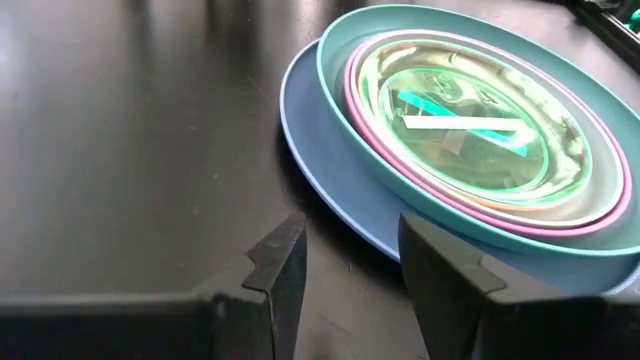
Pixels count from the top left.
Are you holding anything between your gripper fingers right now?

No, there is nothing between my gripper fingers.

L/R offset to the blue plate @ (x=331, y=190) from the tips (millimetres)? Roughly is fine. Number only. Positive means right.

-4

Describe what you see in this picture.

A stack of colorful plates, including blue, teal, pink and translucent green ones, sits on a dark, shiny surface beyond my open black gripper fingers.

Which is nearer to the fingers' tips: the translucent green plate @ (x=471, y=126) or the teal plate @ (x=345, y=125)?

teal plate

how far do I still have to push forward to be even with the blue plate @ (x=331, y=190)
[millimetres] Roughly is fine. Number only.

84

